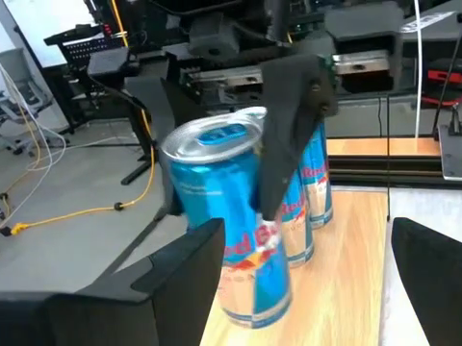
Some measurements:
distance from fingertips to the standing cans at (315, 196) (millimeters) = 246
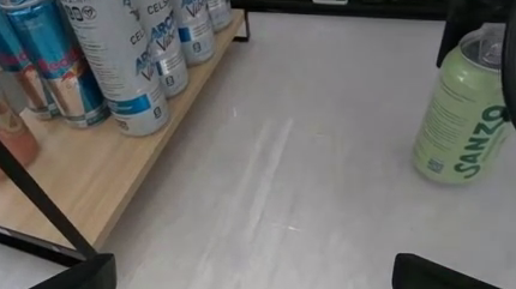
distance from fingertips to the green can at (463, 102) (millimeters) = 265
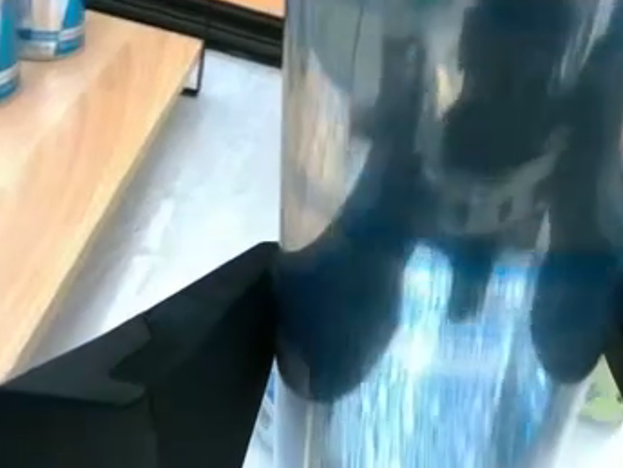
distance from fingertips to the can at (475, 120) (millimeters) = 52
